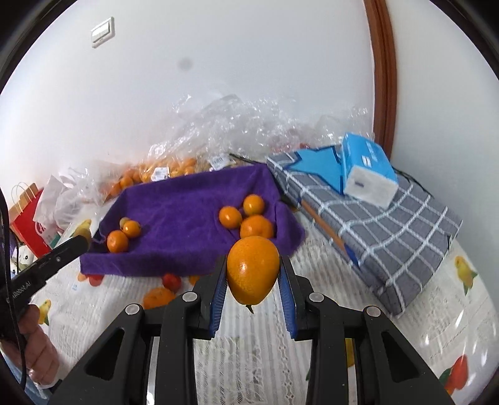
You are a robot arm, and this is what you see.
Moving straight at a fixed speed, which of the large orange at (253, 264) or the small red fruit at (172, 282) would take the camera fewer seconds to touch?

the large orange

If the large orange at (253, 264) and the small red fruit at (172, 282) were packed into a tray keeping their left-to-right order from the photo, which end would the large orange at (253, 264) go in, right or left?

right

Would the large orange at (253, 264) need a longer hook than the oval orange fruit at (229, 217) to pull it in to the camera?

no

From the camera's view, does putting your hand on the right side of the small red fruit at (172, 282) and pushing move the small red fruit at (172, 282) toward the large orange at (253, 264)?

no

